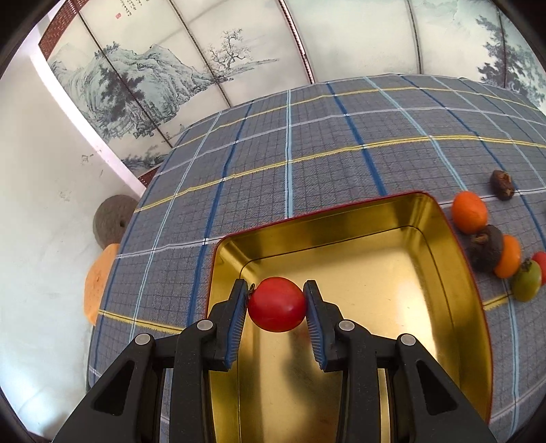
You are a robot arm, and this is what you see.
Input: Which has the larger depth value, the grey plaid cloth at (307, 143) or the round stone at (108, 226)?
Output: The more distant is the round stone.
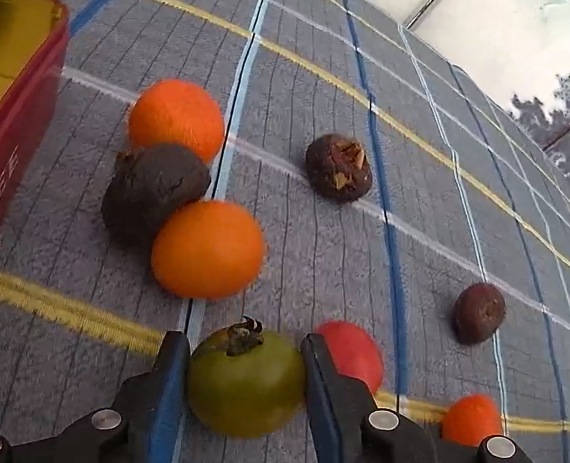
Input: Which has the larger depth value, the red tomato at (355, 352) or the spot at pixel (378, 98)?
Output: The more distant is the spot at pixel (378, 98).
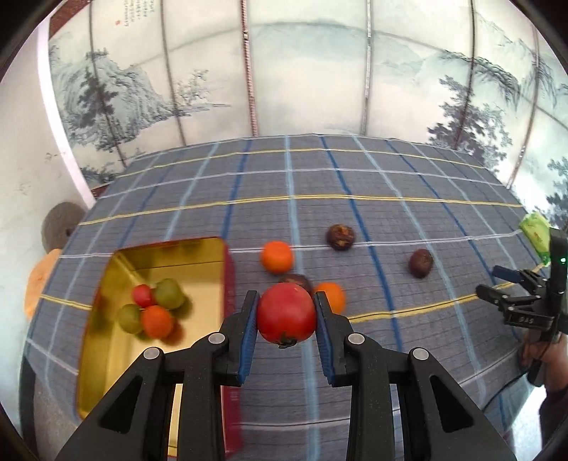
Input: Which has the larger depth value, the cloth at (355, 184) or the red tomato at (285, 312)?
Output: The more distant is the cloth.
